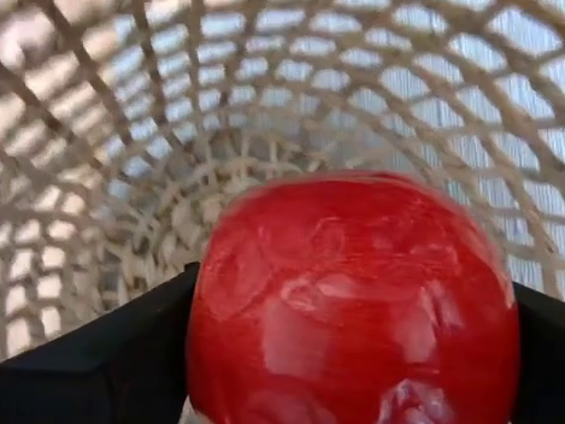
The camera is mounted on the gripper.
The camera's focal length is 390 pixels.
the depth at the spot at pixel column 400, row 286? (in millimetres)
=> That's 70 millimetres.
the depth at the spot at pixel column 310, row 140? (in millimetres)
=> That's 236 millimetres.
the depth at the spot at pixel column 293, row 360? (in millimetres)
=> That's 68 millimetres.
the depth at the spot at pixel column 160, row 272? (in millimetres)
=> That's 240 millimetres.
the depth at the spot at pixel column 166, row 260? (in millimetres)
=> That's 241 millimetres.
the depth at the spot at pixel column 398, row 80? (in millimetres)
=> That's 194 millimetres.
